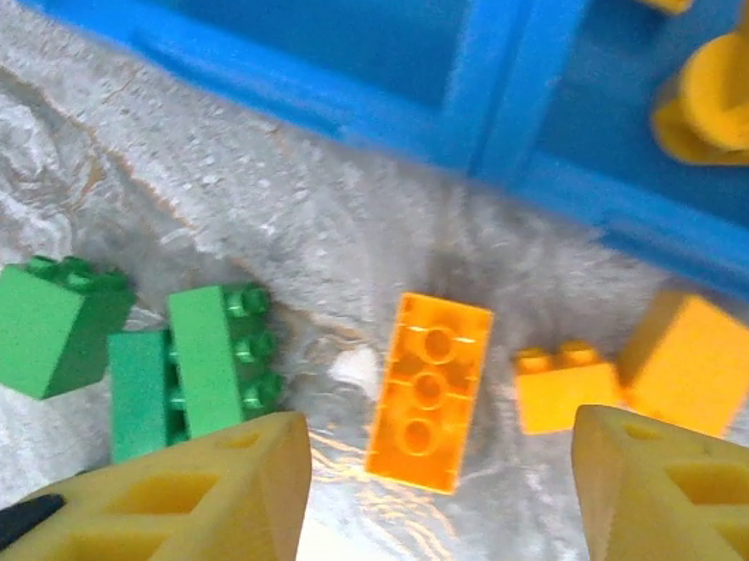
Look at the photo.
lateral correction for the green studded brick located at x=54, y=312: Left.
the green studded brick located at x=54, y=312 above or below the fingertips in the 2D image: Above.
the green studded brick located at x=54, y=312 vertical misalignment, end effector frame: 3.4cm down.
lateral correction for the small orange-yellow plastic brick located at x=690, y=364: Right.
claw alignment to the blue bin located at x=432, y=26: 0.2cm to the left, 5.1cm up.
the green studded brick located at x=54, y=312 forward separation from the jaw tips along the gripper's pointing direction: 8.8cm.
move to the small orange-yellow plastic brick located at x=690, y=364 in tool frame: 8.1cm to the right, 4.3cm down, 7.0cm forward.
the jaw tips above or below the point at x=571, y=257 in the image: Below.
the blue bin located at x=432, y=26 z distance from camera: 21.6cm.
